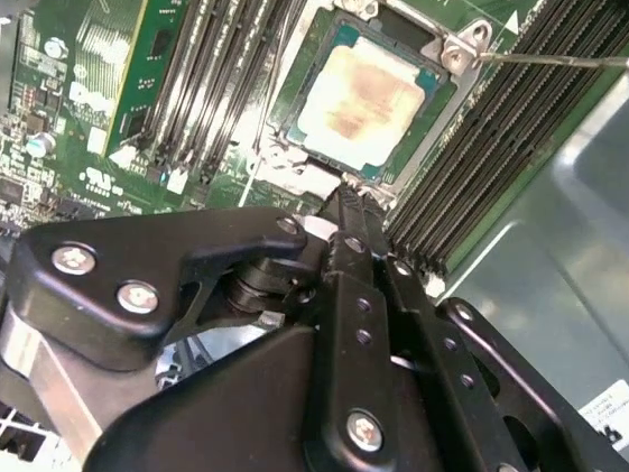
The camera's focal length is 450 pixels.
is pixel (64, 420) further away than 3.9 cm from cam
Yes.
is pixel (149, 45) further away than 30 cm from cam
No.
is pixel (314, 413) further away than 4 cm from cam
Yes.
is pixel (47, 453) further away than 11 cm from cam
Yes.
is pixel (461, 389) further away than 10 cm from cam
No.
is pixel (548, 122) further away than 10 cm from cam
Yes.
